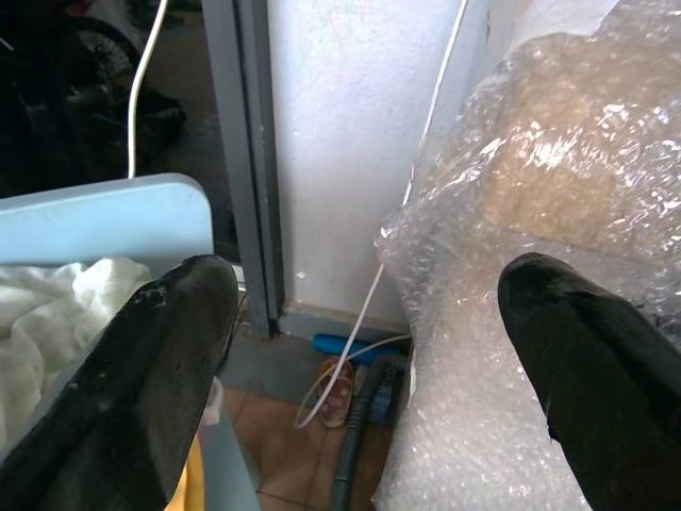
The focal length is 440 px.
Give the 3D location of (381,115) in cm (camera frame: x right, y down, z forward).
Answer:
(5.9, -23.4, 72.9)

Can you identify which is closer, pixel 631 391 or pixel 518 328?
pixel 631 391

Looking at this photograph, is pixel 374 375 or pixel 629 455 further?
pixel 374 375

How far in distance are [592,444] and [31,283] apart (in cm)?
42.5

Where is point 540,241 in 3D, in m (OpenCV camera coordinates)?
(0.074, -0.005, 0.165)

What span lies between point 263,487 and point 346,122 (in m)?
0.712

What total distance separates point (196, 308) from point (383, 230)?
0.137 m

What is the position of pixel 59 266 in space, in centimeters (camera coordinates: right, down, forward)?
(-26.8, 1.2, 39.7)

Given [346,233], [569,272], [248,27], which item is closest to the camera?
[569,272]

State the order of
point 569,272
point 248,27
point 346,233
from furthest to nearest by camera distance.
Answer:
point 346,233 > point 248,27 > point 569,272

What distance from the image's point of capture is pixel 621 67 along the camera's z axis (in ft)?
0.487

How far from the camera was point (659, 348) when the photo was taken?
0.064 m

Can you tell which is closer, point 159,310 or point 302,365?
point 159,310

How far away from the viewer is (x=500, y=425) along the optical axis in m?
0.225

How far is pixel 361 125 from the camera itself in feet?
2.442

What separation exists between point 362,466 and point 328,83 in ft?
2.387

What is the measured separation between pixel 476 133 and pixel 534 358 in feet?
0.361

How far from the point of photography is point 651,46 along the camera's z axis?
14.9 centimetres

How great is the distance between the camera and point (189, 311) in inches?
2.92

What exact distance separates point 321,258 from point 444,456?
26.58 inches

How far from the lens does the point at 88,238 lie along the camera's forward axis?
0.402 meters

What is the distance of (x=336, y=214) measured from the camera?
2.815 feet

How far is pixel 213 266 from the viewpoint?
0.094m
